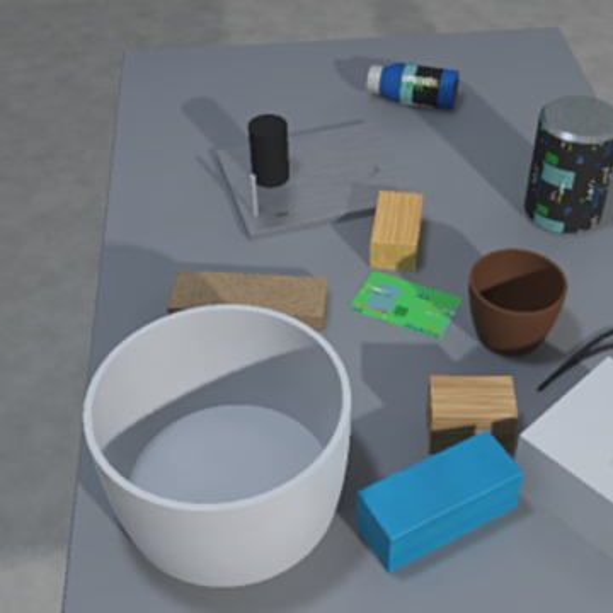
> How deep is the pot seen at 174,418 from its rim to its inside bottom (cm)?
9.8
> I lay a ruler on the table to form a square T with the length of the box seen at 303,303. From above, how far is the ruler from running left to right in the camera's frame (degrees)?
83
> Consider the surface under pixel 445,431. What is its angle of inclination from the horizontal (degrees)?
90
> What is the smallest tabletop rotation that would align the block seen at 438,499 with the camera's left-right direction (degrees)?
28
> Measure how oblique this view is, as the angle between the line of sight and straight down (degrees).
45
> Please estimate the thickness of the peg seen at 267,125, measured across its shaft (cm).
3.8
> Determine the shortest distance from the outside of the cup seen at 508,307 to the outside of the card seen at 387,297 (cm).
2.1
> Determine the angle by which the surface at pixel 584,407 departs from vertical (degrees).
90
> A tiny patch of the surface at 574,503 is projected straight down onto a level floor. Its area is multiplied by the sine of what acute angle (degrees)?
0
